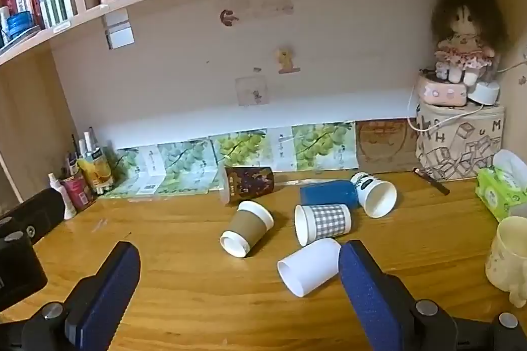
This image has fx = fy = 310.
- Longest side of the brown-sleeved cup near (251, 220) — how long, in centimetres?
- I'd put the brown-sleeved cup near (251, 220) at 10 centimetres.
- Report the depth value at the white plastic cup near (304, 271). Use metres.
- 0.40 metres.
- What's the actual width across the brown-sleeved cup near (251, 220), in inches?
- It measures about 2 inches.
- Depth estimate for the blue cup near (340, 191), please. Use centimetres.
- About 55 centimetres.
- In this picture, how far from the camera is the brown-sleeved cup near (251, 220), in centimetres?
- About 52 centimetres.
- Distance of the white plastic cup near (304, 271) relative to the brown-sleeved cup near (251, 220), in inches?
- Around 6 inches.
